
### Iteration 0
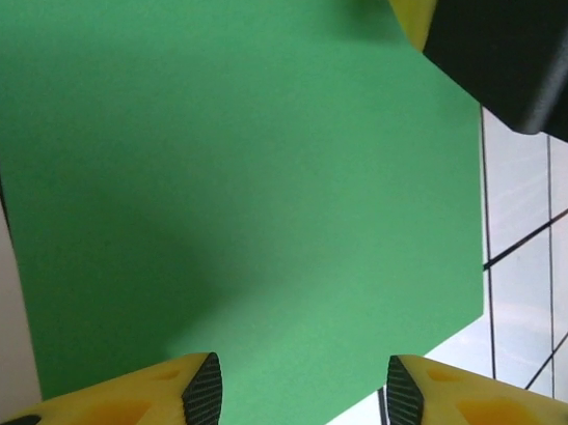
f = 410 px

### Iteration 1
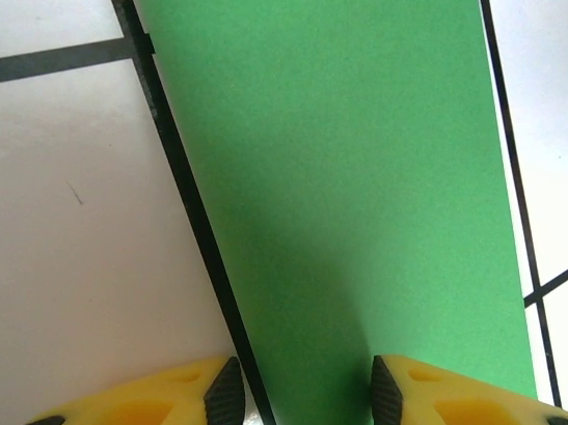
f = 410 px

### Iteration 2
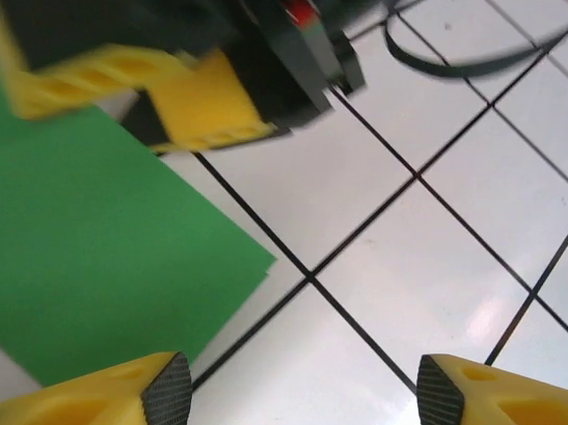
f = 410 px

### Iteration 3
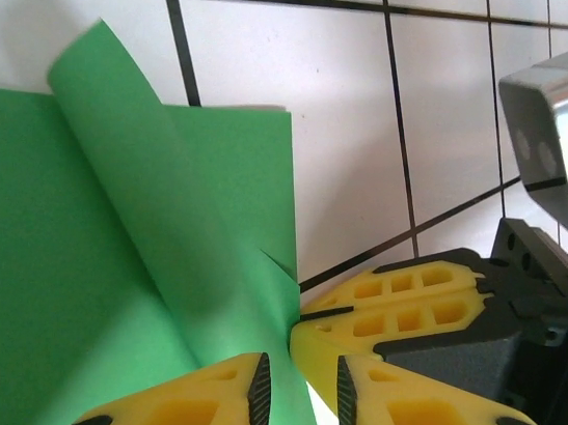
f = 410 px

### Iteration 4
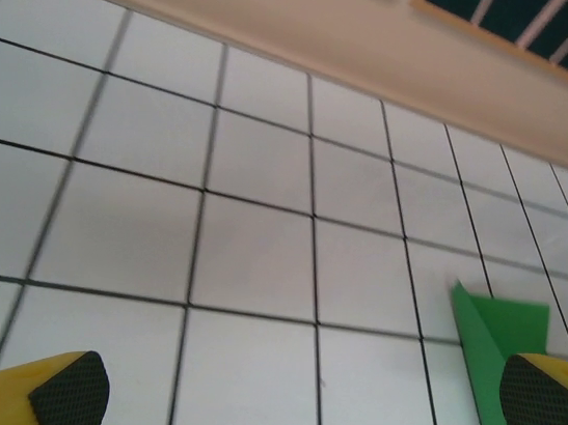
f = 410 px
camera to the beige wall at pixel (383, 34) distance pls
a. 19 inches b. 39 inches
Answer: a
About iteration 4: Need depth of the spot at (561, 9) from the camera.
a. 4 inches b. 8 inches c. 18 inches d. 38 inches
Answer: c
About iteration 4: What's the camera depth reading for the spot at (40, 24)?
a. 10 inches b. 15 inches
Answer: b
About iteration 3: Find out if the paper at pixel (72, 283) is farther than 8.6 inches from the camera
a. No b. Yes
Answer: a
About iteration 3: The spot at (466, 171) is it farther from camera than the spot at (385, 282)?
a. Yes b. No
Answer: a
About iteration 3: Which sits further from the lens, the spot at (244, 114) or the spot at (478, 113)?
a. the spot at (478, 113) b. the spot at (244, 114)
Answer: a
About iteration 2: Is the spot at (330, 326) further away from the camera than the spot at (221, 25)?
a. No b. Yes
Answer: b
